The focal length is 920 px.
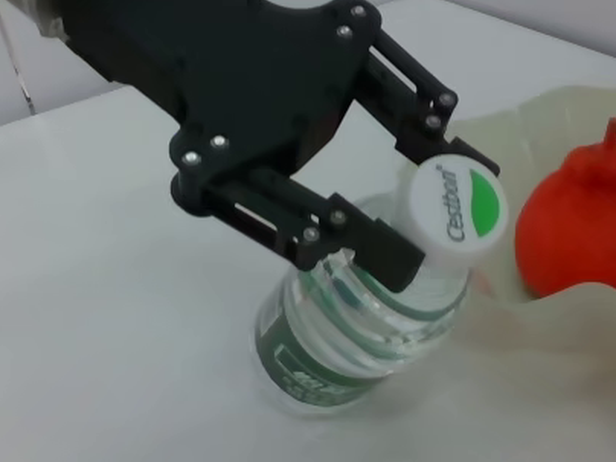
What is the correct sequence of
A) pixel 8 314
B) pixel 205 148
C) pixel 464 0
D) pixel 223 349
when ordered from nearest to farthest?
pixel 205 148 < pixel 223 349 < pixel 8 314 < pixel 464 0

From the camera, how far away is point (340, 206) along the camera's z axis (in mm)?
277

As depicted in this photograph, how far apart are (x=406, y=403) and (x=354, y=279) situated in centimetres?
11.8

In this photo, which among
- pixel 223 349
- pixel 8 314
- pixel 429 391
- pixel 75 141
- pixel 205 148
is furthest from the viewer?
pixel 75 141

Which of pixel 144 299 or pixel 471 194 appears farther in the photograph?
pixel 144 299

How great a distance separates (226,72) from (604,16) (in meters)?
0.512

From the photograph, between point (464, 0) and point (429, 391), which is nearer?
point (429, 391)

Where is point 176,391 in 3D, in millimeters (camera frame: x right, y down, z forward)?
(-65, 79, 452)

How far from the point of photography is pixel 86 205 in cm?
65.8

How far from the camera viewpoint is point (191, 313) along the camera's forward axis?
0.511m

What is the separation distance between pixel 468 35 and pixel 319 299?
0.536 metres

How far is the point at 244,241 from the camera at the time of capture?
571 mm

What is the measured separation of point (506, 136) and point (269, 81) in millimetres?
274

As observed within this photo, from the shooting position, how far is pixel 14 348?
0.512m

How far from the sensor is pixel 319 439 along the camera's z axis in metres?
0.403

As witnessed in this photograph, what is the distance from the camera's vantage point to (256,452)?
15.92 inches

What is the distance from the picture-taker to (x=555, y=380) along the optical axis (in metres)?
0.410

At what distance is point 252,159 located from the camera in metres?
0.276

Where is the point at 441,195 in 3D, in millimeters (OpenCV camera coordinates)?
(42, -11, 292)

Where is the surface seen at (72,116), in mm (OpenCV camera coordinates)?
(-210, -102, 820)

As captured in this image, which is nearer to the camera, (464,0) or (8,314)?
(8,314)

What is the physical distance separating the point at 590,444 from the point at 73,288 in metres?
0.318

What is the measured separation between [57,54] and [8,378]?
0.429 meters
